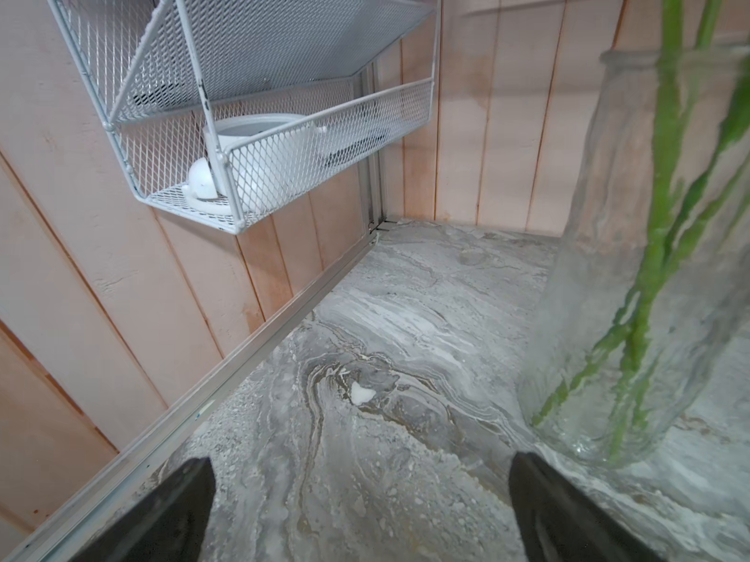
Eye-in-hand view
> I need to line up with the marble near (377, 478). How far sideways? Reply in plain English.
My estimate is 10 mm right.
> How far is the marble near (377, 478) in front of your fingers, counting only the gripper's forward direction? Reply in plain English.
I'd say 65 mm.
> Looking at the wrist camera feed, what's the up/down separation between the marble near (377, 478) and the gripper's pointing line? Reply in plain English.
A correction of 104 mm down.
